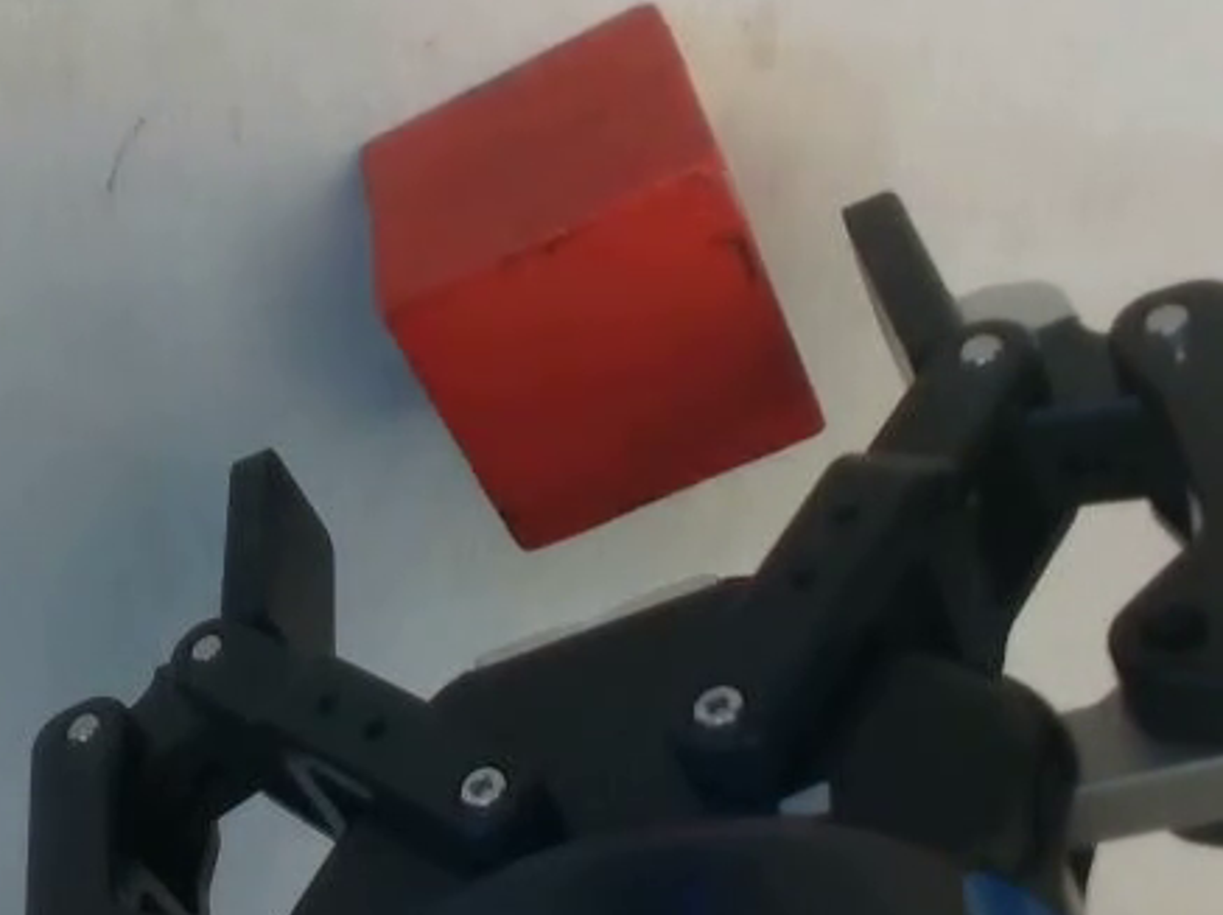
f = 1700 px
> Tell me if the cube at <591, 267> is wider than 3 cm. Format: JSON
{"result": true}
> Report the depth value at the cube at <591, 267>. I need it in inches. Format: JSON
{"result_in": 8.8}
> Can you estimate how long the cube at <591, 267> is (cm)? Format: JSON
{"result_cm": 6.8}
